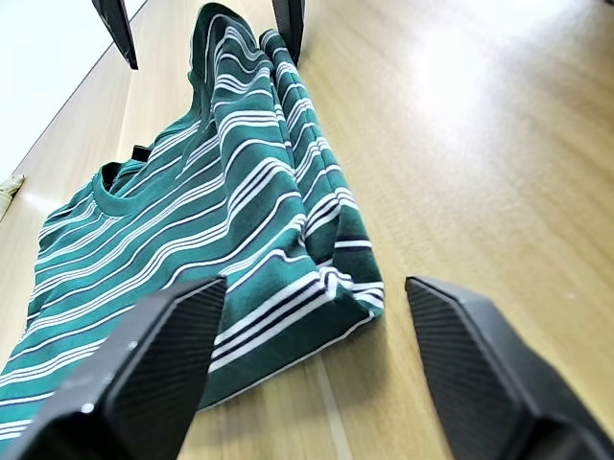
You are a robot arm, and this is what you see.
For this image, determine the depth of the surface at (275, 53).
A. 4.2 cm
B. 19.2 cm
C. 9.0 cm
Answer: B
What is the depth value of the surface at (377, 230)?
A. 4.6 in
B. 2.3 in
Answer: A
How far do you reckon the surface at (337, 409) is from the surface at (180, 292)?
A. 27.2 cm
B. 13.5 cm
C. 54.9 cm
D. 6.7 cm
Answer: D
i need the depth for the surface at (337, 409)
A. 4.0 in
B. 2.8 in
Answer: A
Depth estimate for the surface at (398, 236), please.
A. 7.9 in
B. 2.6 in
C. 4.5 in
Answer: C
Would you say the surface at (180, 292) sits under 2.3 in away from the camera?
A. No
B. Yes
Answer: A
